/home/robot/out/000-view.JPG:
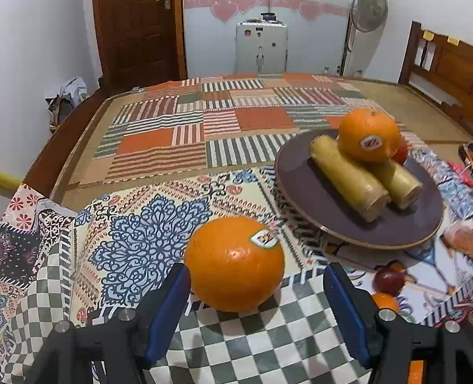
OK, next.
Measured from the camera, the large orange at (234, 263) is 0.131 m away.
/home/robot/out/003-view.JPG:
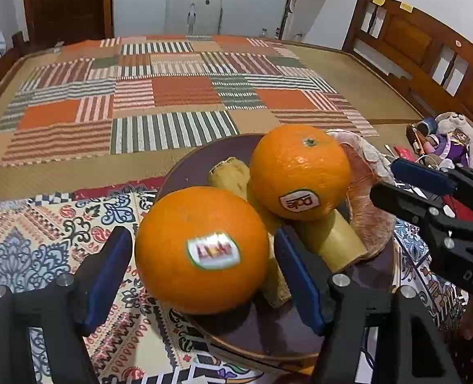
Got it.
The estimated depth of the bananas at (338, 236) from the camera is 0.159 m.
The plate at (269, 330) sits 0.138 m from the camera.
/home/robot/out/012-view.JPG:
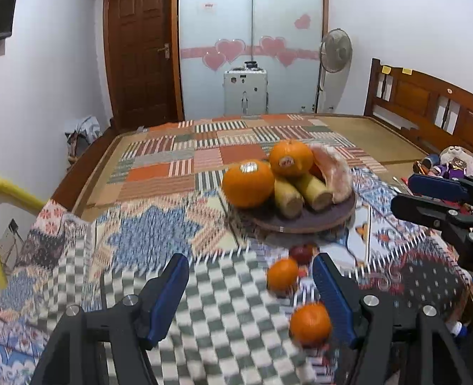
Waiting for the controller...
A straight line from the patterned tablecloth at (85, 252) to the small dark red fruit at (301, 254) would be 0.314 m long.
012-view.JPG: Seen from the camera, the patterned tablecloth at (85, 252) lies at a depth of 0.270 m.
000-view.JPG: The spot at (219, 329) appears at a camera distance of 0.150 m.
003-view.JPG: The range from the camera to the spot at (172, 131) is 0.539 m.
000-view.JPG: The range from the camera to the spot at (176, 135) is 0.720 m.
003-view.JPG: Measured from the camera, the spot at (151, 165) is 0.466 m away.
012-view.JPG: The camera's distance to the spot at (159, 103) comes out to 2.451 m.
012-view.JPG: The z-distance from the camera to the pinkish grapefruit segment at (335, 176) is 0.305 m.
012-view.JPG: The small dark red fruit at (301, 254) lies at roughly 0.232 m from the camera.
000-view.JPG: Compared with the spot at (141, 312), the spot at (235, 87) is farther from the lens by 0.960 m.
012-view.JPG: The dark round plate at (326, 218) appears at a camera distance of 0.276 m.
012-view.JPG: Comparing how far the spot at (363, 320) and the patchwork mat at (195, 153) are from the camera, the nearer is the spot at (363, 320).
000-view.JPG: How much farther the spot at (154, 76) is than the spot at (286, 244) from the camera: 2.119 m.
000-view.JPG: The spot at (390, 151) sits 0.188 m from the camera.
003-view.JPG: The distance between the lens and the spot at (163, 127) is 0.543 m.
